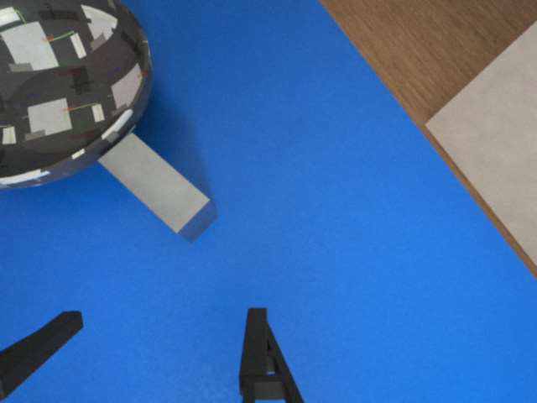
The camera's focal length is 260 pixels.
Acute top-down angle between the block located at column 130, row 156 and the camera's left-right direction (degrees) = 40
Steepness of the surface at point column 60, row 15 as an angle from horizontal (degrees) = 51
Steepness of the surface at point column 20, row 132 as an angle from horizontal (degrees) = 0
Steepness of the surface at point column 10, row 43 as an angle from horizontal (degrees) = 37
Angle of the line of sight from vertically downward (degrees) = 18
